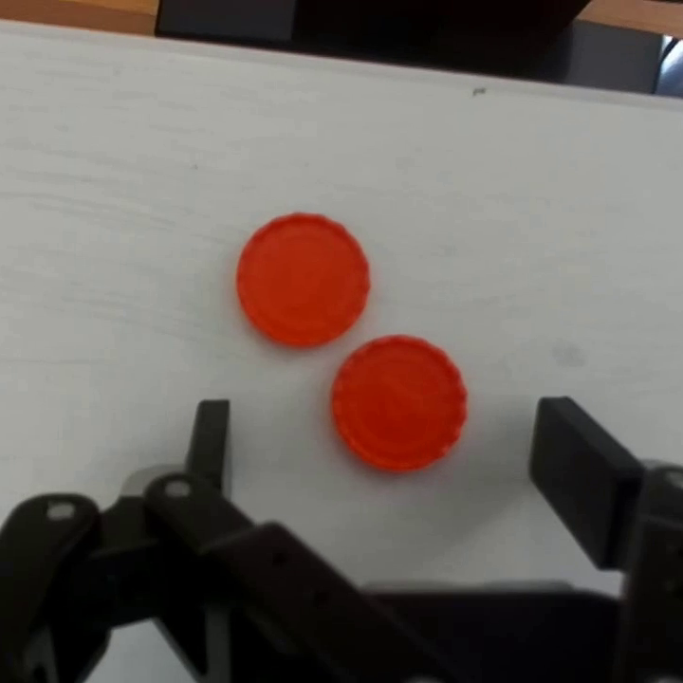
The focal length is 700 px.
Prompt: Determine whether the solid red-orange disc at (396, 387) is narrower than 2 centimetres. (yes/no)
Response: No.

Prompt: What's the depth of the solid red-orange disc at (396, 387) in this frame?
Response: 16.2 centimetres.

